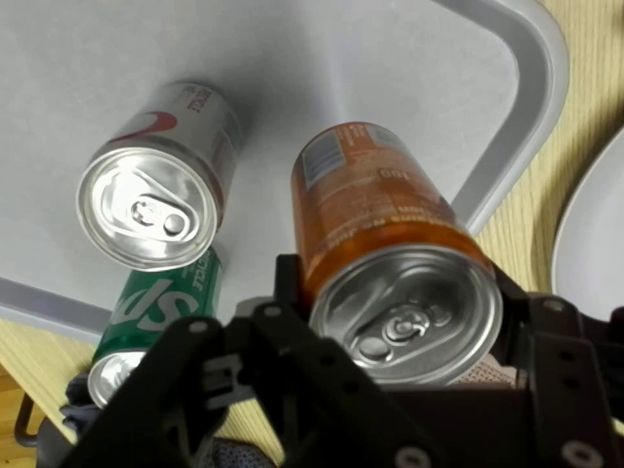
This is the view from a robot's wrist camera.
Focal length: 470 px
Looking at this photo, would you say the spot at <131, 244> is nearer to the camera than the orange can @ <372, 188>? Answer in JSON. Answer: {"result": false}
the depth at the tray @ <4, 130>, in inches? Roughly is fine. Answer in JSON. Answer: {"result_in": 10}
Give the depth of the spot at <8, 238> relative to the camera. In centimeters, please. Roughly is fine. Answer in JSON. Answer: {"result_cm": 30}
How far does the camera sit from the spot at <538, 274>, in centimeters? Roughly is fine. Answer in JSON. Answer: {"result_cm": 34}
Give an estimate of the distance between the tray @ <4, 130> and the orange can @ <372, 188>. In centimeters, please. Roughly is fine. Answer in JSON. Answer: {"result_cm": 23}
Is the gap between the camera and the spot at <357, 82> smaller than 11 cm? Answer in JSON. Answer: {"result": false}
